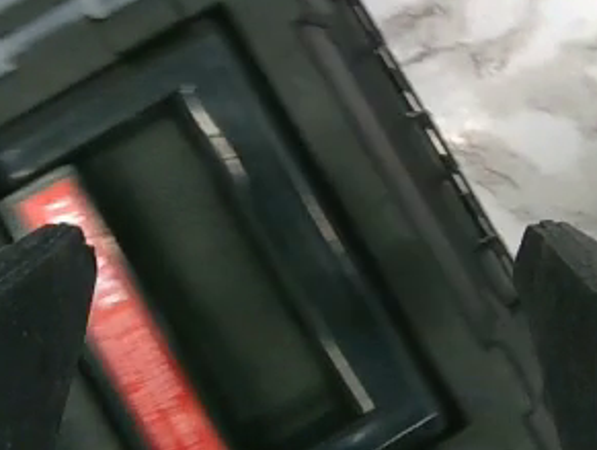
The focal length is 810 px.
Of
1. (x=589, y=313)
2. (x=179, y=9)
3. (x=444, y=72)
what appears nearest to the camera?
(x=589, y=313)

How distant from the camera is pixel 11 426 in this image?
0.12 m

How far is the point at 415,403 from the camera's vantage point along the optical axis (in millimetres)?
210

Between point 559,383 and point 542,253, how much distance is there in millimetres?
21

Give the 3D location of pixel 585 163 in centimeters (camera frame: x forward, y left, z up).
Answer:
(40.8, -14.8, 3.2)

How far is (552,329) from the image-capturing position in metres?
0.13

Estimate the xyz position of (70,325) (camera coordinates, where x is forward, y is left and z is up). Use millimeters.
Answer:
(138, 38, -16)

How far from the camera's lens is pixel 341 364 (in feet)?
0.69

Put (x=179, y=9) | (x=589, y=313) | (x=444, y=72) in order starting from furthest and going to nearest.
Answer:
(x=444, y=72) > (x=179, y=9) > (x=589, y=313)

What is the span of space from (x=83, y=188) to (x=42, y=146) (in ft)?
0.05

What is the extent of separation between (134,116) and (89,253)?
68 mm

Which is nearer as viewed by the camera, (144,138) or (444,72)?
(144,138)

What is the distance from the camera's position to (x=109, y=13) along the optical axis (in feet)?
0.68

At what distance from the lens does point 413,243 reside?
208mm

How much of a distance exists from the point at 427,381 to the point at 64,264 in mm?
109

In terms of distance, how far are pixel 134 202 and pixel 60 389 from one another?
0.08 m

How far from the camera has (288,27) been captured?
0.675ft

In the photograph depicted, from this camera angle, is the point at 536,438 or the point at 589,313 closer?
the point at 589,313

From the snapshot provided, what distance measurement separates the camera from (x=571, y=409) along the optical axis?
0.12m

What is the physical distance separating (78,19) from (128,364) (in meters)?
0.09

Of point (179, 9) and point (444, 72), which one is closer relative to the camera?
point (179, 9)

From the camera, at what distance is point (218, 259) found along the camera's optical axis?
210mm

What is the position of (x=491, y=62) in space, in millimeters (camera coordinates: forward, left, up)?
(406, -100, 84)
